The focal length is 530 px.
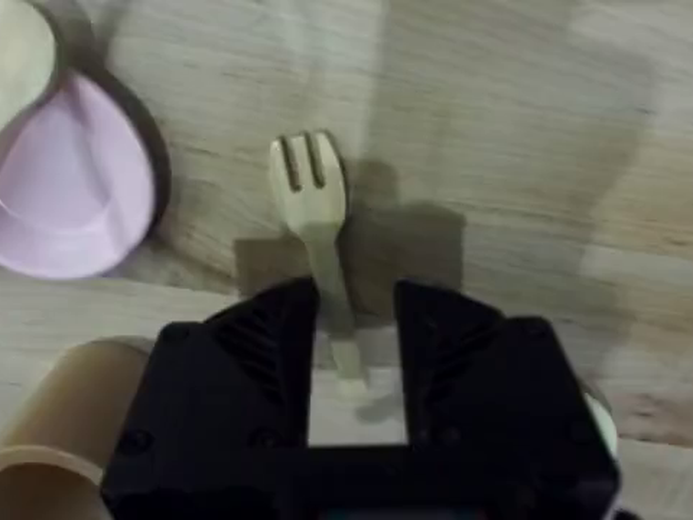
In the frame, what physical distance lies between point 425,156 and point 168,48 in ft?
0.300

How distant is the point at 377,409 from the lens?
235 millimetres

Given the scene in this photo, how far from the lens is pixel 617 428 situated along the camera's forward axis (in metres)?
0.238

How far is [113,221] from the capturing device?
187 mm

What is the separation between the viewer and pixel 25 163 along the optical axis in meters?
0.181

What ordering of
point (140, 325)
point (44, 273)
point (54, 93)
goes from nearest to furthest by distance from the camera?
point (54, 93) < point (44, 273) < point (140, 325)

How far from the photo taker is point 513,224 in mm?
194

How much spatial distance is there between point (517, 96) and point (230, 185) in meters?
0.103

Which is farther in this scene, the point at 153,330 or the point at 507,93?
the point at 153,330

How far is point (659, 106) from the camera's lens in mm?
175

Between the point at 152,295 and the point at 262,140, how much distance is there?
0.078 meters

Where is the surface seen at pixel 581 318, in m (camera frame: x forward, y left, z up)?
(0.212, -0.094, -0.024)

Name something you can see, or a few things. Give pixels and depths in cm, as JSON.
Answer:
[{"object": "fork", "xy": [314, 217], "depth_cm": 18.8}, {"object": "container", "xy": [48, 442], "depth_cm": 16.9}, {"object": "pink plate", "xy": [55, 182], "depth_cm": 18.4}]

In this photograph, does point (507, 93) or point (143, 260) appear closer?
point (507, 93)

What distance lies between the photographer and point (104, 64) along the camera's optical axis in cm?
17.1

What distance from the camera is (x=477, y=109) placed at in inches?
6.93

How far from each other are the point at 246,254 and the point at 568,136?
123 mm

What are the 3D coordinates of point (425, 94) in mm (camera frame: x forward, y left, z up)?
(174, -26, 55)
